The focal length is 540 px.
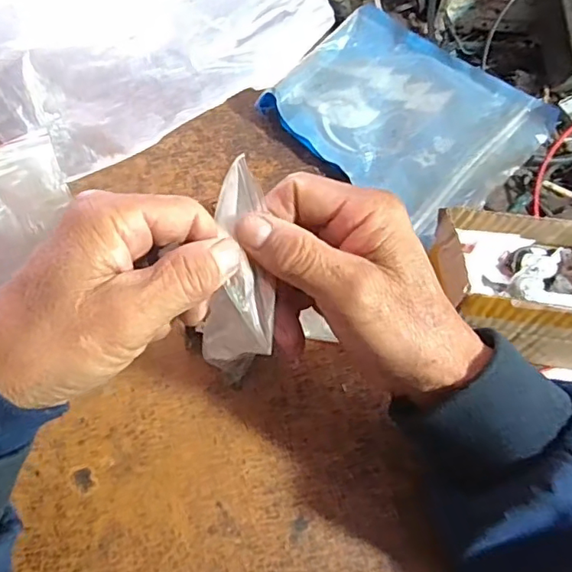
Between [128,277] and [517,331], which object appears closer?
[128,277]

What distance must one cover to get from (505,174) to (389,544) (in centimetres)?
26.6

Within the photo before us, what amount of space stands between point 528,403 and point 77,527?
0.24m

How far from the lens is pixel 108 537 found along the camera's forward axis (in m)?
0.30

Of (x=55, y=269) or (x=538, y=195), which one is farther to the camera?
(x=538, y=195)

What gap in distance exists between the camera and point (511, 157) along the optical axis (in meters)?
0.42

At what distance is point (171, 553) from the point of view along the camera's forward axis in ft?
0.98

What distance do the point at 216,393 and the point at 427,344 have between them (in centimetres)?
14.6

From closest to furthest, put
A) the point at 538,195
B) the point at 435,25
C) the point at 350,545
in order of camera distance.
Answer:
the point at 350,545 < the point at 538,195 < the point at 435,25

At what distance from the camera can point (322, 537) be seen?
314mm

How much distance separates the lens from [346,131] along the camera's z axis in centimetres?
44.8

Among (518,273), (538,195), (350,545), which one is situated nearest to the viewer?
(350,545)

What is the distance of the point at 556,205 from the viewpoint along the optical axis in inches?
17.29

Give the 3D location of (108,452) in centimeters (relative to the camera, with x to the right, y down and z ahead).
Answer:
(-10.3, 9.5, 31.8)

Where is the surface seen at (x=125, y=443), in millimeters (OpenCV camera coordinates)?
(-95, 91, 322)

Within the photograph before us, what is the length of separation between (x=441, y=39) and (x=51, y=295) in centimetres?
49.6

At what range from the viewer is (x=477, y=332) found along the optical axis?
0.28 metres

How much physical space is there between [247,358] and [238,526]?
93 mm

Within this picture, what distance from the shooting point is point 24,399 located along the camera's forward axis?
20.5 centimetres

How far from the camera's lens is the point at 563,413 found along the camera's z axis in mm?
263

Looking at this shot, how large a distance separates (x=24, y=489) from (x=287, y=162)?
0.29m

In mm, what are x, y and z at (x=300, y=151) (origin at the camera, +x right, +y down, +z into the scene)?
(12, -114, 449)

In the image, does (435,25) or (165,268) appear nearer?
(165,268)
